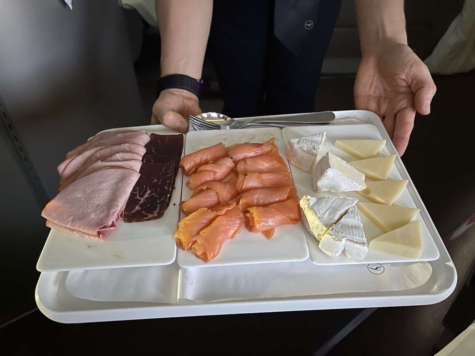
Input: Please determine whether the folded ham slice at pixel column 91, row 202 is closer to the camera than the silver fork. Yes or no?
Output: yes
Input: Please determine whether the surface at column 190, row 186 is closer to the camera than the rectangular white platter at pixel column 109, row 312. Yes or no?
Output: no
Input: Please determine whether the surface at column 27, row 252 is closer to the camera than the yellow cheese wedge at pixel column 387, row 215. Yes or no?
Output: no
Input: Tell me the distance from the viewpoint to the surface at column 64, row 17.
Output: 28.8 inches
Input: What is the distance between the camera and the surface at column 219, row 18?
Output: 26.1 inches
